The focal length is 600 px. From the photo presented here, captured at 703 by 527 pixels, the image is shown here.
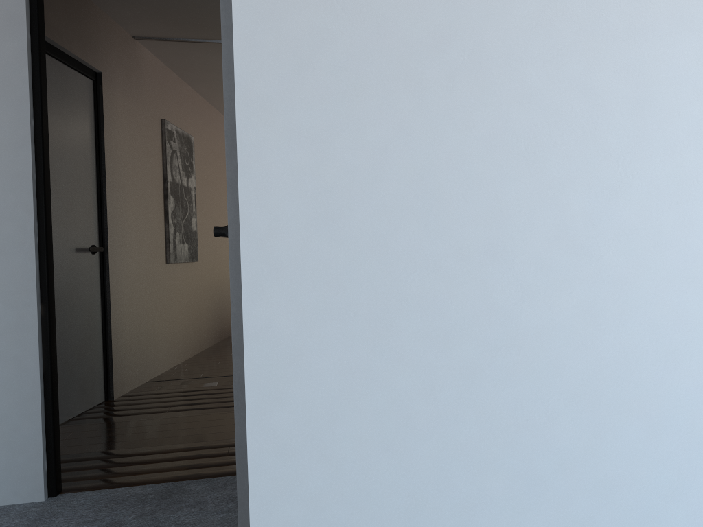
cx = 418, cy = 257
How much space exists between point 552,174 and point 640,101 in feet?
0.65

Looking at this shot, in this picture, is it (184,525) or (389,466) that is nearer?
(389,466)

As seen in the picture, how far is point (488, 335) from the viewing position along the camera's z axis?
3.33 feet

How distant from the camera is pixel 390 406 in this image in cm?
100

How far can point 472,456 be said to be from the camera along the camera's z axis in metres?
1.01

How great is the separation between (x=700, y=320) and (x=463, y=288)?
16.3 inches

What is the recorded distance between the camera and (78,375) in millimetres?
3525

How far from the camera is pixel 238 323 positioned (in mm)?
1570

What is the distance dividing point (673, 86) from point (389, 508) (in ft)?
2.82

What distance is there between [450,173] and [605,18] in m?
0.38

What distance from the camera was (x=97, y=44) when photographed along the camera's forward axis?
12.4 ft

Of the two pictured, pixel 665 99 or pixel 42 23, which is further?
pixel 42 23

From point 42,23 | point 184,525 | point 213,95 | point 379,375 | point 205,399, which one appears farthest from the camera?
point 213,95

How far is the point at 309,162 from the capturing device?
0.99m

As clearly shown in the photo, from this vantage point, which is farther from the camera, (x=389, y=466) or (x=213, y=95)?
(x=213, y=95)

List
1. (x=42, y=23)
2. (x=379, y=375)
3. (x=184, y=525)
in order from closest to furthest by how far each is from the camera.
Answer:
1. (x=379, y=375)
2. (x=184, y=525)
3. (x=42, y=23)

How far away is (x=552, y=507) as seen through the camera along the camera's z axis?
3.36 ft

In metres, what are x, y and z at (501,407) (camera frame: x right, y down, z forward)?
(0.14, 0.25, 1.02)

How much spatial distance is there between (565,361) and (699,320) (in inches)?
9.7

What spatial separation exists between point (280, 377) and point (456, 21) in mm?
659

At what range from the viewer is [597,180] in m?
1.02

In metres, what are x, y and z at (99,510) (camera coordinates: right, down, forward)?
(-1.14, 0.91, 2.16)

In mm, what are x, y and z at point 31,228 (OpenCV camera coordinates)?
(-1440, -107, 2249)
